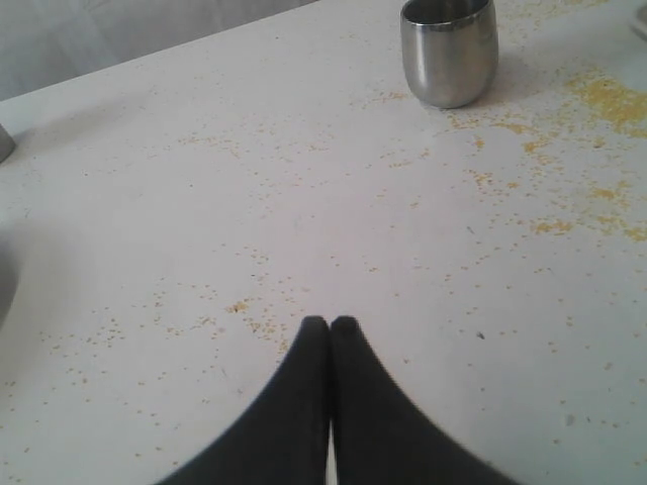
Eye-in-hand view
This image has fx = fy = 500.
**Question:** The point at (x=535, y=291) and the point at (x=576, y=369): distance in centimeters?
**Answer:** Approx. 4.7 centimetres

**Question:** Estimate depth: the point at (x=136, y=136). Use centimeters.
**Answer:** Approx. 51.5 centimetres

**Question:** Order the point at (x=482, y=350) and the point at (x=265, y=86) by distance to the camera: which is closest?
**Answer:** The point at (x=482, y=350)

**Question:** Does the point at (x=197, y=462) lie beyond 10 centimetres of the camera? True or false?
**Answer:** False

**Question:** In this picture, how far from the camera is the point at (x=616, y=296) in centimeters?
**Answer:** Approx. 25.3 centimetres

